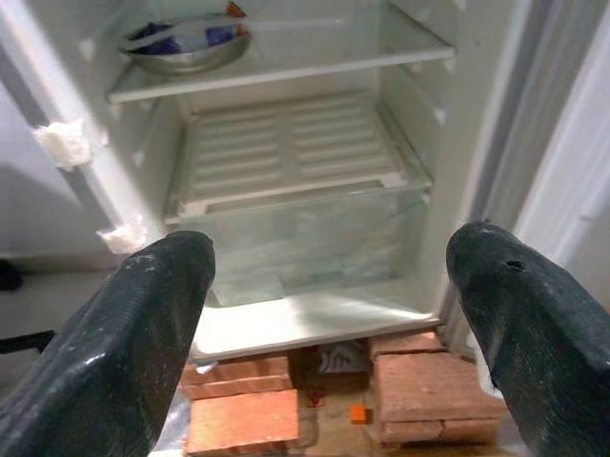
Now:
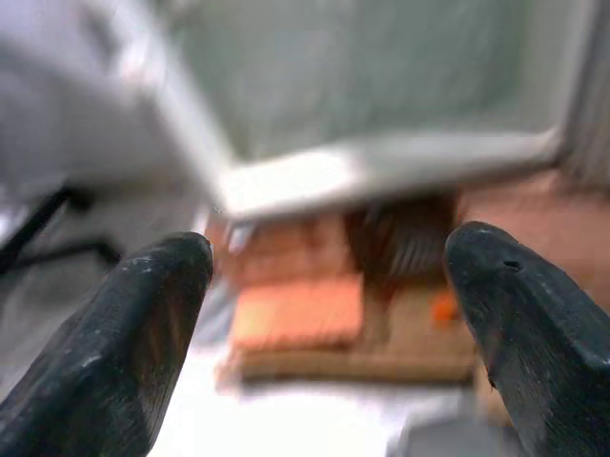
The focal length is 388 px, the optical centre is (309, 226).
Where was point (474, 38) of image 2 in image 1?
[384, 246]
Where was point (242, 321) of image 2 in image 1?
[200, 430]
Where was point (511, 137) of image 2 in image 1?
[406, 309]
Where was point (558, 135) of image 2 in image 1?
[436, 312]
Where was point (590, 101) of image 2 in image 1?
[450, 307]
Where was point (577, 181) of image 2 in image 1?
[444, 344]
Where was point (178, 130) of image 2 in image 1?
hidden
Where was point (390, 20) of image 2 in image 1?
[331, 236]
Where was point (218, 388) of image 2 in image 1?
out of view
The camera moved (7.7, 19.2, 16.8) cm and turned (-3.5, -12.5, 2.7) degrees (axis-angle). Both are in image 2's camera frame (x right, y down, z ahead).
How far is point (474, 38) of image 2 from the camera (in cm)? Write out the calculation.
Same point in image 1: (384, 246)
Lens distortion: small
Without the rotation = (384, 246) rotated by (3.5, 12.5, -2.7) degrees = (477, 217)
Shift in y = 217 - 38 = 179 px
Pixels from centre = 217 - 226 = -9 px
Depth = (focal length · move down - pixels from centre · move ahead) / shift = (388 · 19.2 - (-9) · 16.8) / 179 = (7449.6 - (-151.2)) / 179 = 7600.8 / 179 = 42.5 cm
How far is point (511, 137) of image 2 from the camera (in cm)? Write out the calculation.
Same point in image 1: (406, 309)
Lens distortion: small
Without the rotation = (406, 309) rotated by (3.5, 12.5, -2.7) degrees = (505, 283)
Shift in y = 283 - 137 = 146 px
Pixels from centre = 283 - 226 = 57 px
Depth = (focal length · move down - pixels from centre · move ahead) / shift = (388 · 19.2 - 57 · 16.8) / 146 = (7449.6 - 957.6) / 146 = 6492 / 146 = 44.5 cm
